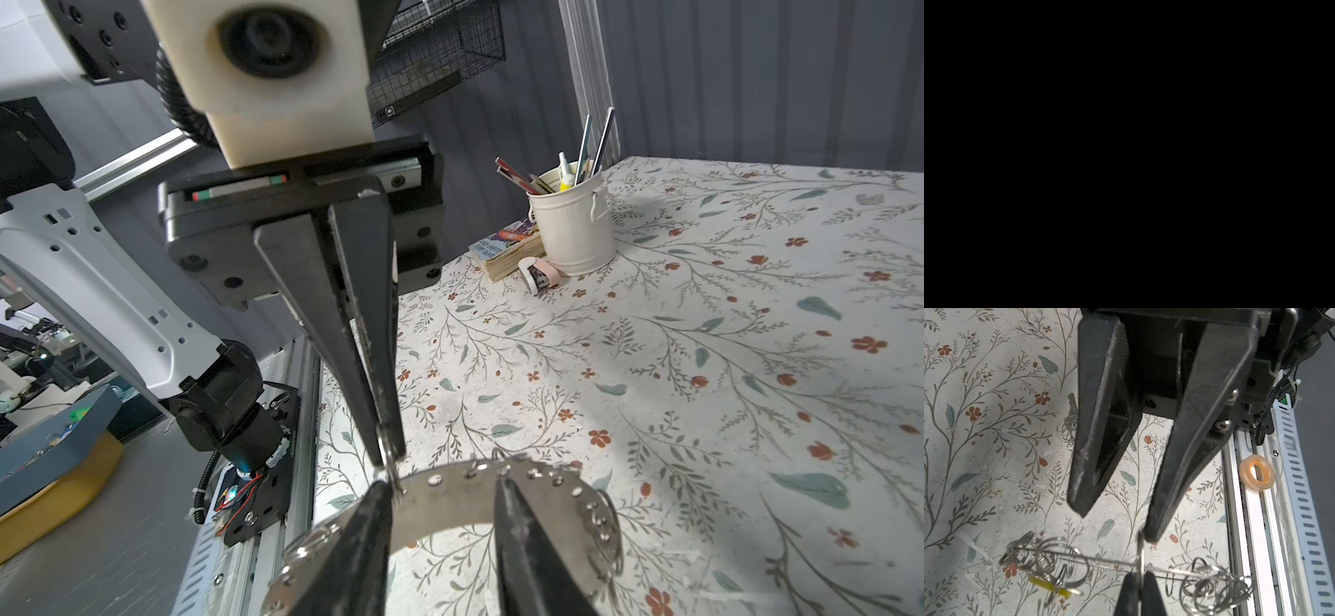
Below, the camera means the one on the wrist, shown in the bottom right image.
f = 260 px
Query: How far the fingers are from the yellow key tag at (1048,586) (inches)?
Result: 7.3 inches
